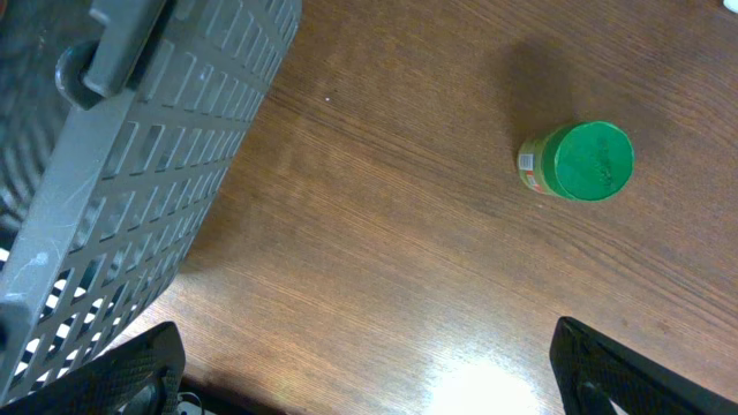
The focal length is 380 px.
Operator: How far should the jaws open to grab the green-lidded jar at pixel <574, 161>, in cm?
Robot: The green-lidded jar at pixel <574, 161>: about 6.1 centimetres.
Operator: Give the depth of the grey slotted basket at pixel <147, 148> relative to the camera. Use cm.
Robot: 18.3 centimetres from the camera.
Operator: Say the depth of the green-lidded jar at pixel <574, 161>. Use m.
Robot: Around 0.304 metres.
